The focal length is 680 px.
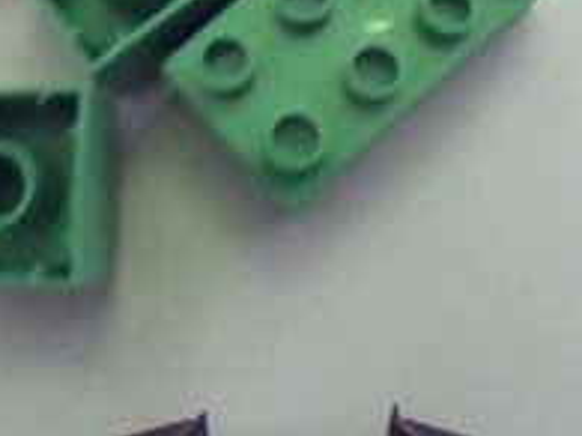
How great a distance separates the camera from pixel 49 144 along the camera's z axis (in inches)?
4.17

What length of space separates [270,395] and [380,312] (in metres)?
0.03

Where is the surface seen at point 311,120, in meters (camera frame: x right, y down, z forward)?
(0.003, -0.014, 0.100)

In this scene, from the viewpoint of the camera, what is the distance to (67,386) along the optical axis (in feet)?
0.40

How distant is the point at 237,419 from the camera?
0.396 ft

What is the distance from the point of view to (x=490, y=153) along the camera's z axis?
0.12 m

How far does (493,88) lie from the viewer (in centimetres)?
12.2

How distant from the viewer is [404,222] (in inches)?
4.79

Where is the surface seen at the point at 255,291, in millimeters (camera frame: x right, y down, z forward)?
(-6, 13, 121)

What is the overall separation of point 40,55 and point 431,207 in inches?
3.13

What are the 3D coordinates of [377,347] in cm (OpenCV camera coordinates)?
(1.6, 2.3, 12.1)

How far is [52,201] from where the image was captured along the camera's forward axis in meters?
0.11

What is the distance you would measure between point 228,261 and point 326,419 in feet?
0.11

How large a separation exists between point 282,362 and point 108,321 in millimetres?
33

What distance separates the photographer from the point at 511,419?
121 millimetres

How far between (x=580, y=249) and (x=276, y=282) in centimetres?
5.8

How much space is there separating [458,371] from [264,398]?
0.119ft

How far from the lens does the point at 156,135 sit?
0.400 ft
